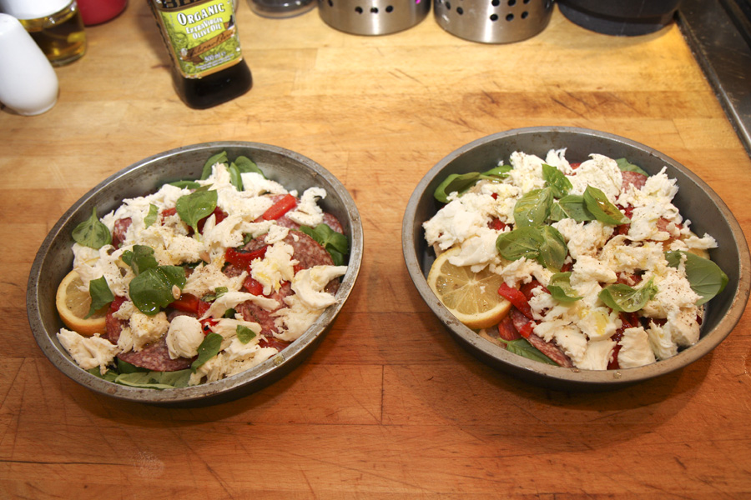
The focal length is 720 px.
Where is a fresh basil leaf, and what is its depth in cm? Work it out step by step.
Position in the image: (699, 274)
Edges: (671, 251), (720, 292)
Size in pixels = √((720 - 671)² + (292 - 251)²) = 64 px
Real size ≈ 3.9 cm
Distance from the camera = focal length × real size / size in pixels = 720 × 3.9 / 64 = 43.9 cm
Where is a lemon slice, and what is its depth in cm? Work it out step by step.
Position in the image: (468, 292)
Edges: (433, 263), (501, 319)
Size in pixels = √((501 - 433)² + (319 - 263)²) = 88 px
Real size ≈ 5.5 cm
Distance from the camera = focal length × real size / size in pixels = 720 × 5.5 / 88 = 45.0 cm
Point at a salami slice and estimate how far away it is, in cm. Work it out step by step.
Position in the image: (155, 357)
Edges: (118, 354), (192, 362)
Size in pixels = √((192 - 118)² + (362 - 354)²) = 74 px
Real size ≈ 4.6 cm
Distance from the camera = focal length × real size / size in pixels = 720 × 4.6 / 74 = 44.8 cm
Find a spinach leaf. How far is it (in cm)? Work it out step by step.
Position in the image: (467, 182)
Edges: (433, 193), (511, 166)
Size in pixels = √((511 - 433)² + (193 - 166)²) = 83 px
Real size ≈ 5.8 cm
Distance from the camera = focal length × real size / size in pixels = 720 × 5.8 / 83 = 50.3 cm
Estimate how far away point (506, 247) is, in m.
0.447
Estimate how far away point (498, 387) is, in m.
0.459
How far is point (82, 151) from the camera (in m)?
0.626
